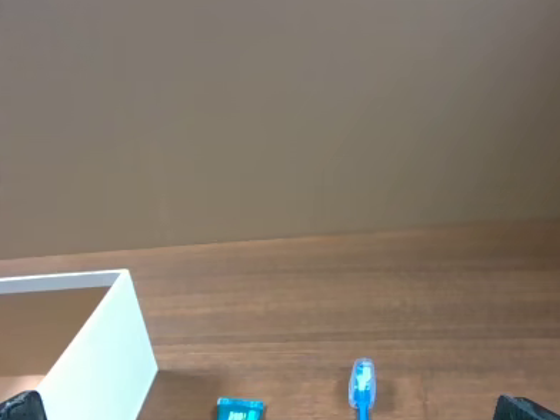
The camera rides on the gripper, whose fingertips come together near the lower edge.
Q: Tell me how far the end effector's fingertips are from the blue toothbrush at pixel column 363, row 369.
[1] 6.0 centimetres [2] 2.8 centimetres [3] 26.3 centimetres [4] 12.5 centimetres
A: 3
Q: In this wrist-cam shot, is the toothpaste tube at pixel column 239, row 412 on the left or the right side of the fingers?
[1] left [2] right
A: 1
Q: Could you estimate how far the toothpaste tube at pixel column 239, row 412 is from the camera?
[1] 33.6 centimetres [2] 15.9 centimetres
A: 1
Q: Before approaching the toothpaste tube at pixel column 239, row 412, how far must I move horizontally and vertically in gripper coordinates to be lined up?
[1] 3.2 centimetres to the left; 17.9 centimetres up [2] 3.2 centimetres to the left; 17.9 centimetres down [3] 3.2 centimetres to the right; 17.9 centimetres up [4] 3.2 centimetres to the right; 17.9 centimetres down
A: 2
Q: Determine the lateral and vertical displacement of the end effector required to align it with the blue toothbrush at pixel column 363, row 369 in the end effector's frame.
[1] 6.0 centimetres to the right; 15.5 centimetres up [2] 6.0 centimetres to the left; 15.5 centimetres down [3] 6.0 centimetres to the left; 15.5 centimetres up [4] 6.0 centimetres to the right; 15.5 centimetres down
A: 4
